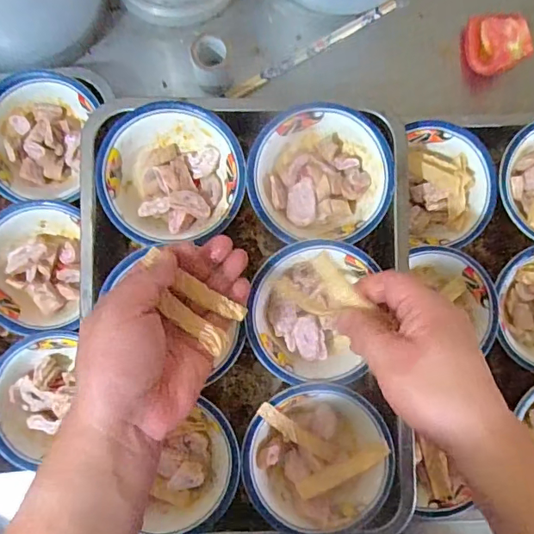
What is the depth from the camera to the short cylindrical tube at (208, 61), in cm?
49.7
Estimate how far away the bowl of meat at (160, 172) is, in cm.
45.5
